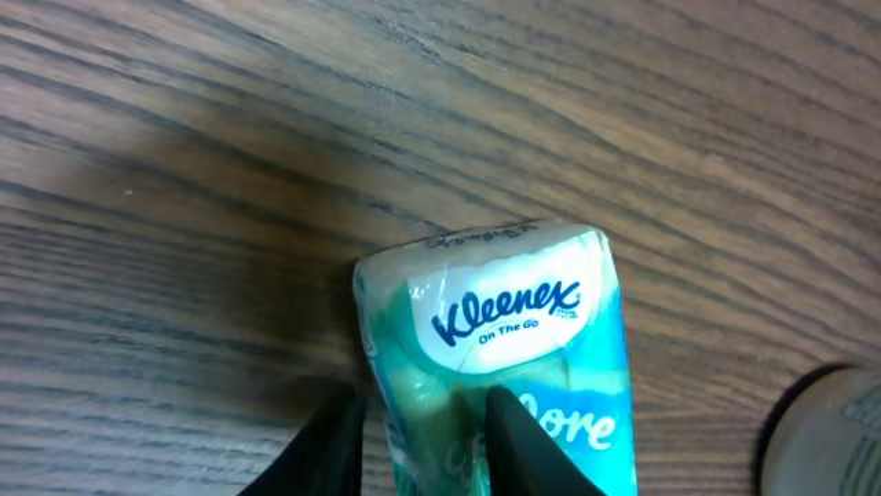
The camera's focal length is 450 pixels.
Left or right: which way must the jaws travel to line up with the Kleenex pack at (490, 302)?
right
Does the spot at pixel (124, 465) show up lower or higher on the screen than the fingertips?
lower
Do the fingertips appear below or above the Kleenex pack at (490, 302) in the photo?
below
